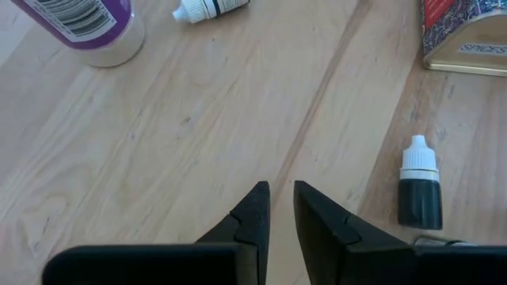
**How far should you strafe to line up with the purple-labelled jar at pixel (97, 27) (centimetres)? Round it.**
left: 9 cm

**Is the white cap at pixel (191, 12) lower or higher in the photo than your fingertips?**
higher

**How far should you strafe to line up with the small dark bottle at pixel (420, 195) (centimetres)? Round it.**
right: 7 cm

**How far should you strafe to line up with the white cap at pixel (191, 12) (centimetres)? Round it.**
left: 5 cm

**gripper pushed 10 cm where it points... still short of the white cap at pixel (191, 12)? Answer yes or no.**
no

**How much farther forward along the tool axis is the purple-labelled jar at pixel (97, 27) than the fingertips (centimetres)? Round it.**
5 cm

